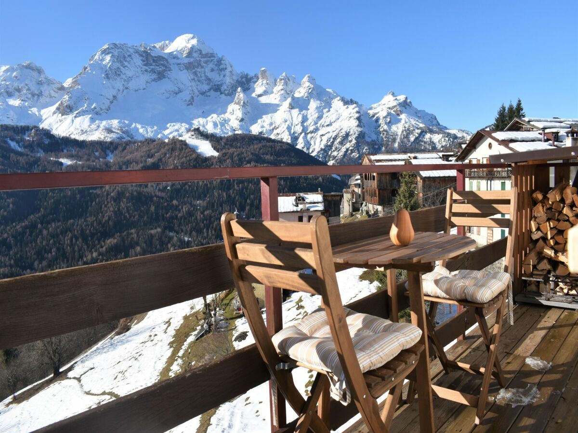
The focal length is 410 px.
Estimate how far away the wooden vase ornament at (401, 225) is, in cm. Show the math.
Opposite edges: (401, 208), (401, 246)
Actual span: about 15.2 cm
Apparent span = 246 - 208 = 38 px
Distance from the camera = focal length * actual span / apparent span = 410 * 15.2 / 38 = 164.0 cm
